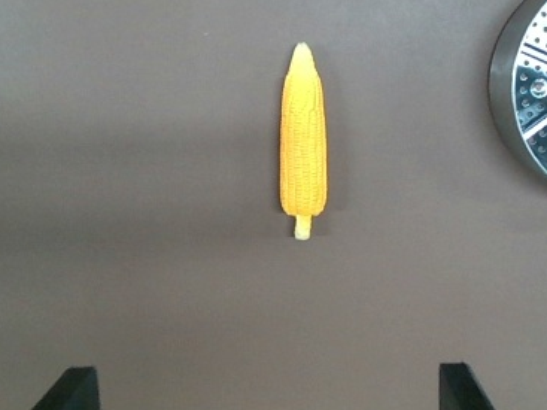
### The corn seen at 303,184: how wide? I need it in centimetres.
~5 centimetres

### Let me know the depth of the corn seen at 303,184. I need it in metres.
~0.60 metres

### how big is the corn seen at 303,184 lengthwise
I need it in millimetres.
~207 millimetres

